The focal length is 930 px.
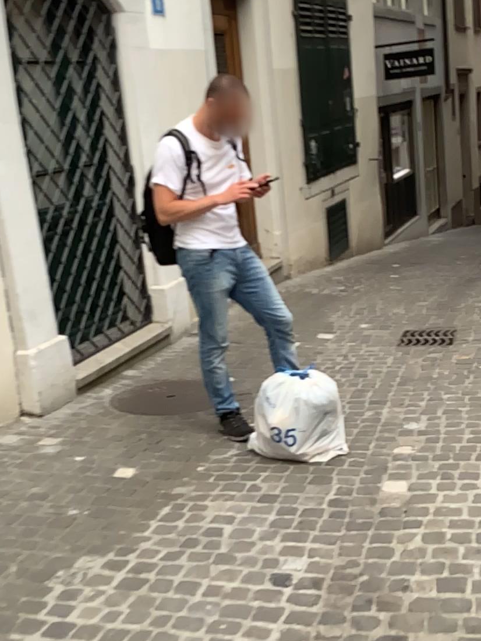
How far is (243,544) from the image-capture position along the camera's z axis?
132 inches

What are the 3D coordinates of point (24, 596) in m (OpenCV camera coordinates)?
(-0.72, 0.92, 3.11)

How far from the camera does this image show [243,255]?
4.39 m

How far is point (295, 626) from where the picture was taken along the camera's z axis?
277cm

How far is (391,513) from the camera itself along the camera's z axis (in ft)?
11.4

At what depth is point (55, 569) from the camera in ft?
10.8

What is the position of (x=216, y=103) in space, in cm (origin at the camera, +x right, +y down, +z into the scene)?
(-11, -100, 425)

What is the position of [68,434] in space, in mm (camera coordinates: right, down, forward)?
(-889, 590, 4806)

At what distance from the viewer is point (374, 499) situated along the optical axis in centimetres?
362

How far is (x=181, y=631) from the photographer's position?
281cm

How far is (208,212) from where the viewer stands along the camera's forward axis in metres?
4.27

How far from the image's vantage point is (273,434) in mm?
4134
